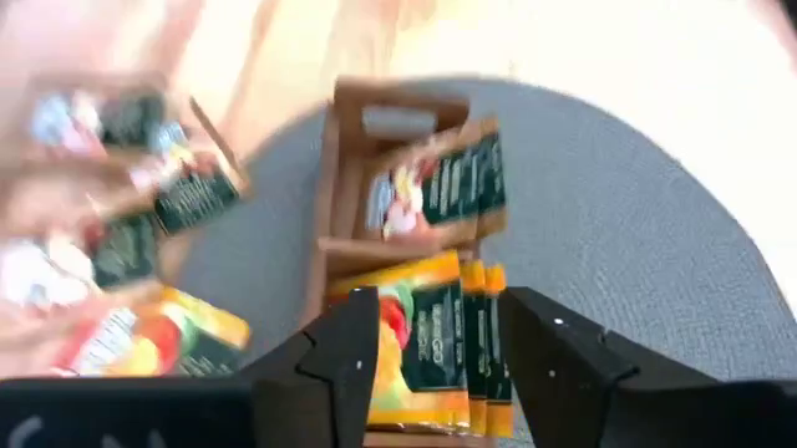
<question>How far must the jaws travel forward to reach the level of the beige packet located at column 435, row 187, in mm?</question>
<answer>93 mm.</answer>
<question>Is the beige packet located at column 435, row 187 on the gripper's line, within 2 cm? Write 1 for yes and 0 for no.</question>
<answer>1</answer>
